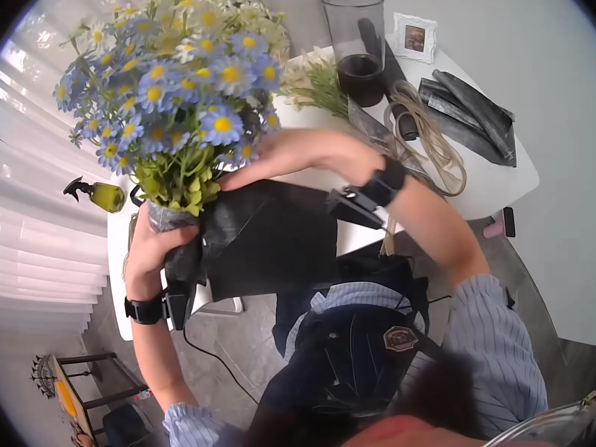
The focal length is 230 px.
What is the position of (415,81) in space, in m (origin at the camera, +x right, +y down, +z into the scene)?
(0.273, -0.340, 0.413)

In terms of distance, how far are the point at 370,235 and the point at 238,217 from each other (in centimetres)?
23.1

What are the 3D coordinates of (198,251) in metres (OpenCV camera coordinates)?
(-0.122, 0.034, 0.261)

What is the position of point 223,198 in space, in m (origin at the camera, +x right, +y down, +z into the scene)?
(-0.085, -0.029, 0.251)

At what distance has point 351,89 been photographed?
1.504ft

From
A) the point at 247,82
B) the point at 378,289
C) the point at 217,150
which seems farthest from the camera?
the point at 378,289

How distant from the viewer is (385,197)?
21.8 cm

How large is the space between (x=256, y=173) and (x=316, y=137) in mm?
65

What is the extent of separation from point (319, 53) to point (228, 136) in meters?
0.511

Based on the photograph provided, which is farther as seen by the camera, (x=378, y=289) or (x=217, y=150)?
(x=378, y=289)

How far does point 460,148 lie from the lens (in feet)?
1.169

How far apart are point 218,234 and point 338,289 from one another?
30.8 centimetres

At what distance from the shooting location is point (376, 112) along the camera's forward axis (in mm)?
429

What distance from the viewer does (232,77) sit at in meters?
0.085

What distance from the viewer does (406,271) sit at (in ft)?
1.719

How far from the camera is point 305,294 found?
50.5 cm

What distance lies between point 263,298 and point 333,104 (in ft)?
3.320

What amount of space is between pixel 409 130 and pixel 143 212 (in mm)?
454

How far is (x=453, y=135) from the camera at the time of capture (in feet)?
1.198

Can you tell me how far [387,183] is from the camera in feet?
0.672

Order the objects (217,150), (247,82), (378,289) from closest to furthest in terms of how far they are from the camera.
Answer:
(247,82), (217,150), (378,289)
